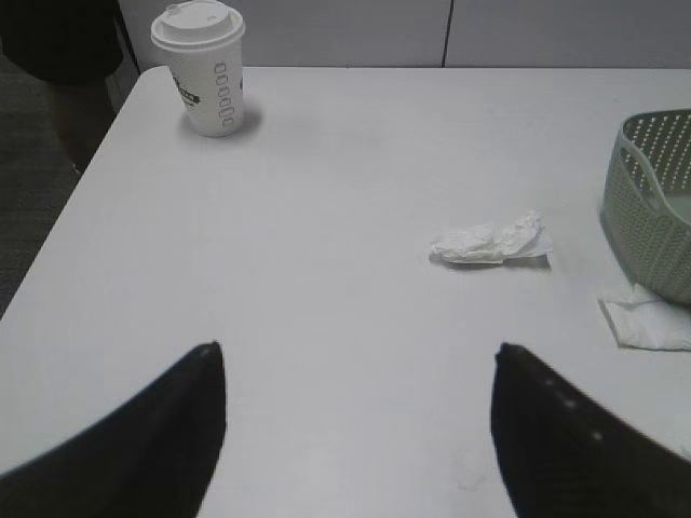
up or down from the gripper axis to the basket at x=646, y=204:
down
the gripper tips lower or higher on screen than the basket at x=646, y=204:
lower
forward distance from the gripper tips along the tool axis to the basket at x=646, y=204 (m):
0.305
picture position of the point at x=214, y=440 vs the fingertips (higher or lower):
lower
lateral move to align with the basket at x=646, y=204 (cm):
23.1 right
